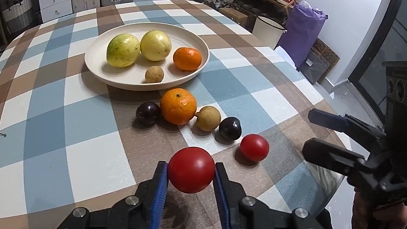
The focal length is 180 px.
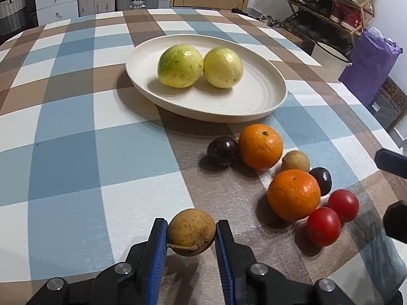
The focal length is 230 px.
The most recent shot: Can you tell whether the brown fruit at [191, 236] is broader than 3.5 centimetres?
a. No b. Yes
a
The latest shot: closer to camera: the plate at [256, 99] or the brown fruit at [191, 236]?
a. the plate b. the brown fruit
b
